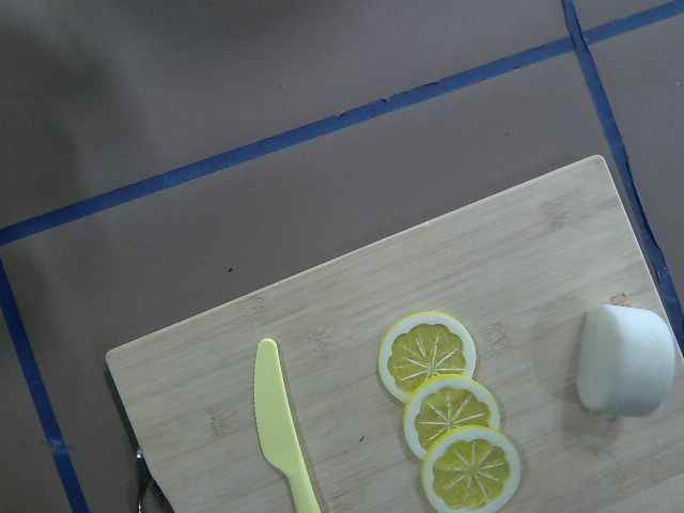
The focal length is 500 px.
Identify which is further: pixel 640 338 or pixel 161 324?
pixel 161 324

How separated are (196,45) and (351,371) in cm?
22.8

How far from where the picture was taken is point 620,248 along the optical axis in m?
0.307

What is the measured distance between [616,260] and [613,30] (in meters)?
0.153

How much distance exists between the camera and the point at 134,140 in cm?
31.4

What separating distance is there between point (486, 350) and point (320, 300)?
0.347 ft

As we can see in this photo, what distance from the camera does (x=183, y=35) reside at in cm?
31.7

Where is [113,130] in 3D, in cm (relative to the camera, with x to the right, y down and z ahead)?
(-14.4, -8.1, 31.4)

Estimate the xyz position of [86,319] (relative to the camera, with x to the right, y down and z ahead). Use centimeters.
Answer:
(-15.9, 3.7, 30.9)

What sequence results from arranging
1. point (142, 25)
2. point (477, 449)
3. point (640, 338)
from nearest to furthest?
point (640, 338) → point (477, 449) → point (142, 25)

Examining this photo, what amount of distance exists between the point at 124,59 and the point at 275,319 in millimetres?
191

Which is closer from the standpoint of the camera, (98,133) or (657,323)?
(657,323)

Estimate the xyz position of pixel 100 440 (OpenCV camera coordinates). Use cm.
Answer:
(-14.9, 11.2, 30.7)

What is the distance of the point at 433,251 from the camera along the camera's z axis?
11.96 inches

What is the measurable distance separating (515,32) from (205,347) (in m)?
0.282

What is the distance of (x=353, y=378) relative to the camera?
11.80 inches

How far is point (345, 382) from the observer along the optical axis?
300 millimetres

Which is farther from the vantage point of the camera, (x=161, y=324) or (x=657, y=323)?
(x=161, y=324)

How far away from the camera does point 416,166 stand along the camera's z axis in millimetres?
319

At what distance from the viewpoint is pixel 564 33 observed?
325 mm

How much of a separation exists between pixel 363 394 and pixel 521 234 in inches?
5.39

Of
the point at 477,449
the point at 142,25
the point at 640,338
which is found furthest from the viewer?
the point at 142,25

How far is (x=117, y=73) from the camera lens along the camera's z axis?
1.034ft
